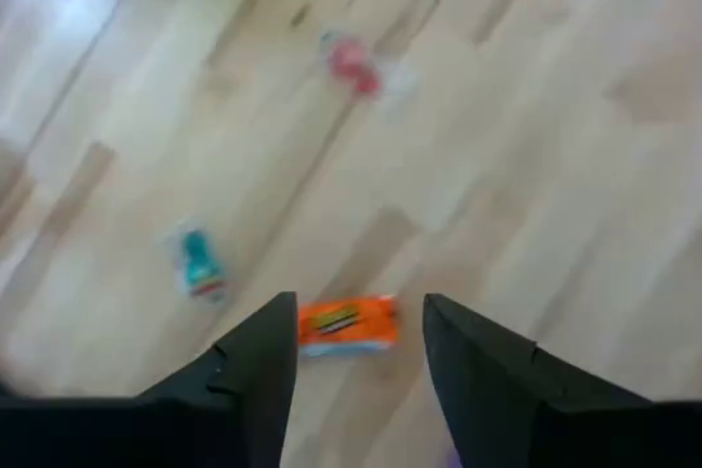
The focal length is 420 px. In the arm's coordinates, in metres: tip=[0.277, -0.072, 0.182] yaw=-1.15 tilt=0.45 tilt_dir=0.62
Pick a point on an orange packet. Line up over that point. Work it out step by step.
Orange packet: pixel (347, 323)
Spot straight below the gripper: (364, 289)
Error right in the image: about -0.011 m
Error up in the image: about -0.022 m
Image right, in the arm's axes = (cos(yaw), sin(yaw)) = (cos(-1.15), sin(-1.15)) = (0.408, -0.913)
Image up, in the arm's axes = (-sin(yaw), cos(yaw)) = (0.913, 0.408)
Move = error right * image right + error up * image up = -0.011 * (0.408, -0.913) + (-0.022) * (0.913, 0.408) = (-0.025, 0.001) m
Goal = tip + move = (0.277, -0.072) + (-0.025, 0.001) = (0.252, -0.071) m
Length of the move = sqrt((-0.025)^2 + 0.001^2) = 0.025 m
Lined up to begin with (within 0.02 m)? 0.025 >= 0.02, so no
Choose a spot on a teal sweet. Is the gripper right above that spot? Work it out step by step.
Teal sweet: pixel (202, 264)
Spot straight below the gripper: (364, 289)
Error right in the image: about -0.119 m
Error up in the image: about 0.018 m
Image right, in the arm's axes = (cos(yaw), sin(yaw)) = (cos(-1.15), sin(-1.15)) = (0.408, -0.913)
Image up, in the arm's axes = (-sin(yaw), cos(yaw)) = (0.913, 0.408)
Move = error right * image right + error up * image up = -0.119 * (0.408, -0.913) + 0.018 * (0.913, 0.408) = (-0.032, 0.116) m
Goal = tip + move = (0.277, -0.072) + (-0.032, 0.116) = (0.245, 0.044) m
Length of the move = sqrt((-0.032)^2 + 0.116^2) = 0.120 m
Lined up (within 0.02 m)? 0.120 >= 0.02, so no
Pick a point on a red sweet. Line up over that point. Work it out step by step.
Red sweet: pixel (351, 65)
Spot straight below the gripper: (364, 289)
Error right in the image: about -0.007 m
Error up in the image: about 0.162 m
Image right, in the arm's axes = (cos(yaw), sin(yaw)) = (cos(-1.15), sin(-1.15)) = (0.408, -0.913)
Image up, in the arm's axes = (-sin(yaw), cos(yaw)) = (0.913, 0.408)
Move = error right * image right + error up * image up = -0.007 * (0.408, -0.913) + 0.162 * (0.913, 0.408) = (0.145, 0.072) m
Goal = tip + move = (0.277, -0.072) + (0.145, 0.072) = (0.422, 0.000) m
Length of the move = sqrt(0.145^2 + 0.072^2) = 0.162 m
Lined up to begin with (within 0.02 m)? 0.162 >= 0.02, so no
